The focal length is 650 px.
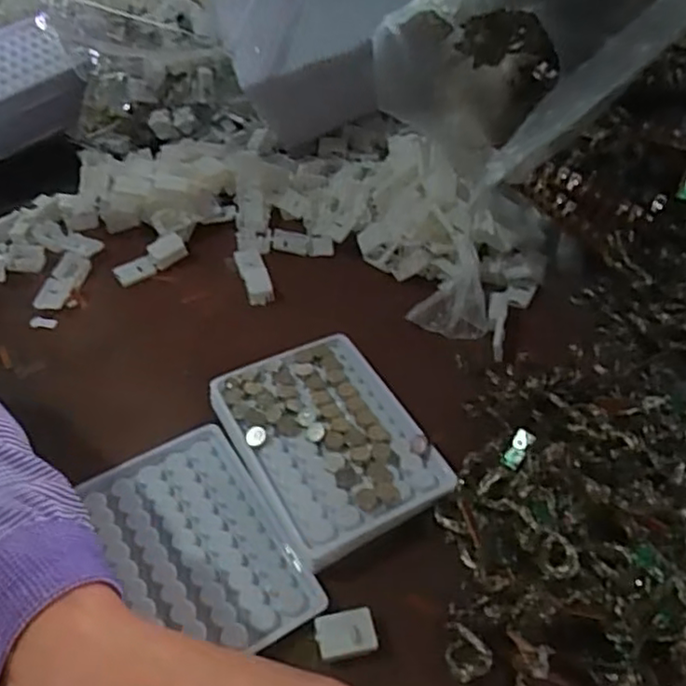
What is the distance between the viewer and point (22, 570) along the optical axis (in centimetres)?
22.1

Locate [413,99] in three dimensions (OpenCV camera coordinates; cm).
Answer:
(6.1, -21.2, 56.8)

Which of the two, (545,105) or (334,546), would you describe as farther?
(545,105)

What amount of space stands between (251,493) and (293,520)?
0.035 metres

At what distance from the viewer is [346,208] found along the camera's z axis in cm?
52.4

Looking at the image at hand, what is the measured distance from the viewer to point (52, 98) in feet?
1.928

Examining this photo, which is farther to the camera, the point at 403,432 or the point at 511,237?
the point at 511,237

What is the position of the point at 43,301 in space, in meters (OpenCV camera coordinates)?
(-0.213, -0.030, 0.464)

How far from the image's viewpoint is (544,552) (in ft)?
1.038

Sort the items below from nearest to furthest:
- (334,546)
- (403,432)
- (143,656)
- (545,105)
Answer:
(143,656) → (334,546) → (403,432) → (545,105)

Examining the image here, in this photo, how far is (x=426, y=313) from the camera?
1.519 feet

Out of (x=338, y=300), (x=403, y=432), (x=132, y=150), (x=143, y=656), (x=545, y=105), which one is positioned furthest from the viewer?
(x=132, y=150)

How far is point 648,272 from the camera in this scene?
470 mm

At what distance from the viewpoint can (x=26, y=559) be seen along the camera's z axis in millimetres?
224

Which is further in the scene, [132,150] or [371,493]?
[132,150]

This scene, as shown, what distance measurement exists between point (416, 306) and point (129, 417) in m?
0.209

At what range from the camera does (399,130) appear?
57.0cm

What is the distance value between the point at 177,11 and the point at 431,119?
278 mm

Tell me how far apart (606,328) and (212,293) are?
0.287 meters

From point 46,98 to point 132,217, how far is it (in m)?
0.166

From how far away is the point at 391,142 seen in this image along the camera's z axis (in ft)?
1.864

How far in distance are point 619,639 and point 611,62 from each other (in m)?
0.328

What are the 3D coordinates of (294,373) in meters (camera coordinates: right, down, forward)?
(-0.030, 0.019, 0.404)
